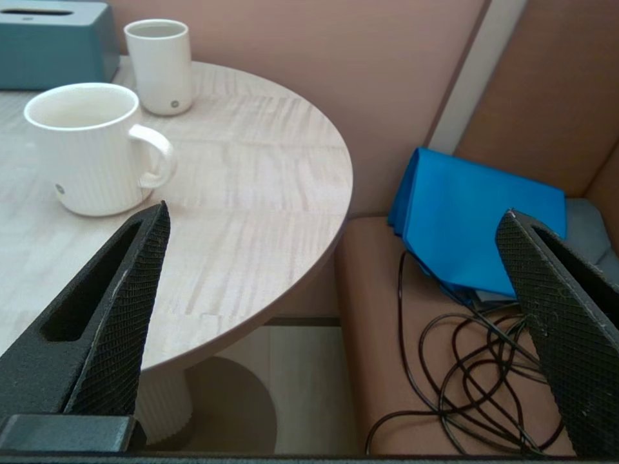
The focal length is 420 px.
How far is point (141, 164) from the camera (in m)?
0.388
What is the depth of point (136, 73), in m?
0.518
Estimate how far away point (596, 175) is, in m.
0.802
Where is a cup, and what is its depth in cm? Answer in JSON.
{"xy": [87, 148], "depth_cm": 34.5}
